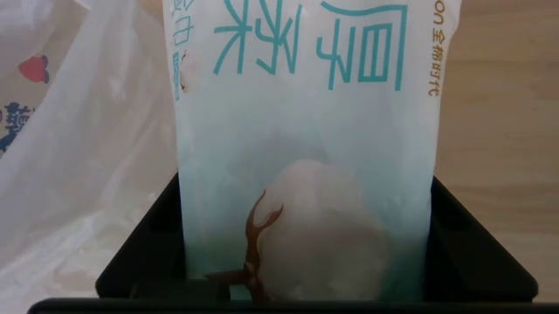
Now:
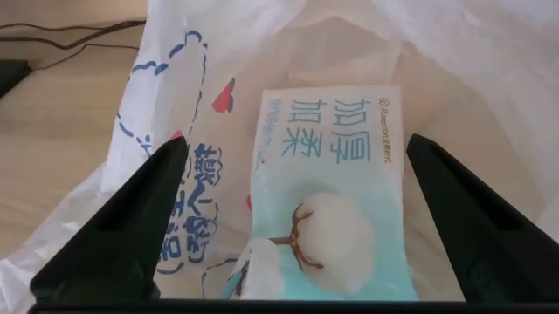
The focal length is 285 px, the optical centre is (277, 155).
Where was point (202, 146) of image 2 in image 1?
[15, 104]
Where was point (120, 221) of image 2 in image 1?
on the gripper
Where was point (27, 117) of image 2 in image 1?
out of view
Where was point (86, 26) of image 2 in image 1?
out of view
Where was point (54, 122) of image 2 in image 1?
out of view
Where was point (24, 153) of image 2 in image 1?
out of view
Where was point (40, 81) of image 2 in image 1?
out of view
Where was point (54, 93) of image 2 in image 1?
out of view
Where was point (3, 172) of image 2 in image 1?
out of view
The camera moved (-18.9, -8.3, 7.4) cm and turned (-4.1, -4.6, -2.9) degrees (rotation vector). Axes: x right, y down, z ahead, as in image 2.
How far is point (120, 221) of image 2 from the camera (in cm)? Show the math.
Same point in image 1: it moves with the camera, so can't triangulate
Depth ≈ 8.1 cm
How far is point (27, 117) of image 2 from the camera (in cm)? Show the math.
Same point in image 1: out of view, so can't triangulate
Depth ≈ 39.5 cm
